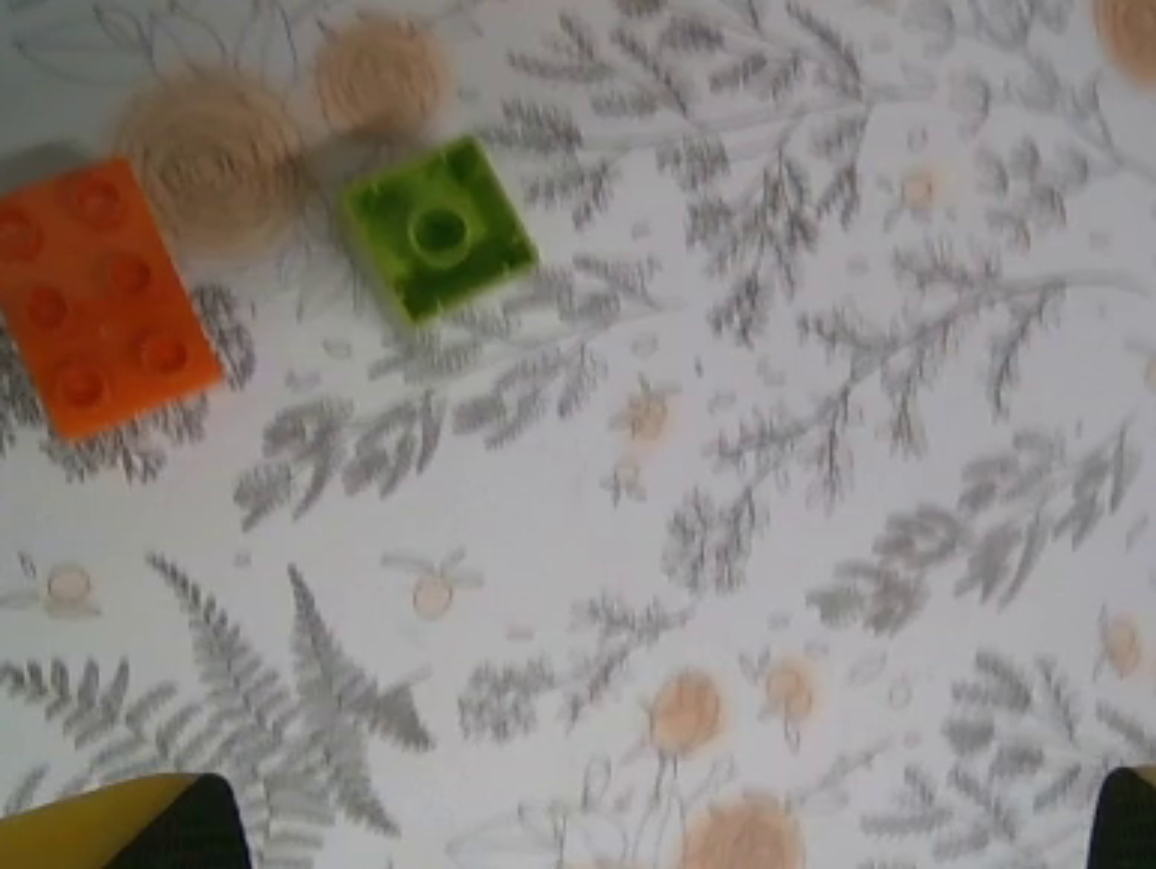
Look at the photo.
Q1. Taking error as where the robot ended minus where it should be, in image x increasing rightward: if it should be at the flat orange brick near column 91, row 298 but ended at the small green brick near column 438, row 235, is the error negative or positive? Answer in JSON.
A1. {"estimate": "positive"}

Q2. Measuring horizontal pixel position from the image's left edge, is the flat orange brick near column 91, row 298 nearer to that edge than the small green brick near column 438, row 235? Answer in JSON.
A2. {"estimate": "yes"}

